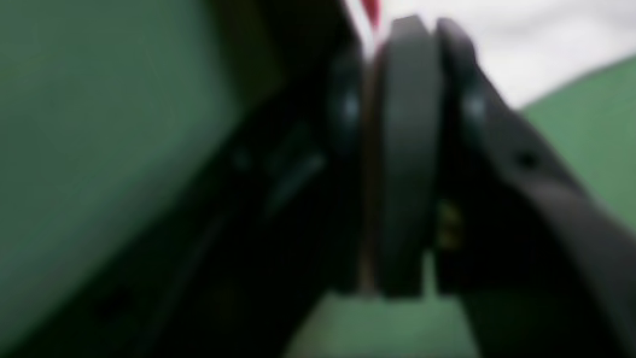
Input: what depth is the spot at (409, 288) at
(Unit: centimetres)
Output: 10.7
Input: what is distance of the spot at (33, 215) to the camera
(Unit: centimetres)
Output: 10.5
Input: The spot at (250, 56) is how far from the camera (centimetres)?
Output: 11.0
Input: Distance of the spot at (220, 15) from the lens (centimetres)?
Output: 10.7
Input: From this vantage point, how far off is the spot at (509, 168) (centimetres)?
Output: 8.3
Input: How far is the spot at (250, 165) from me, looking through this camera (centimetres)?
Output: 8.7
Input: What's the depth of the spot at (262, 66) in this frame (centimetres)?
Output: 11.1
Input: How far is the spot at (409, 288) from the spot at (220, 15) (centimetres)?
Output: 5.4
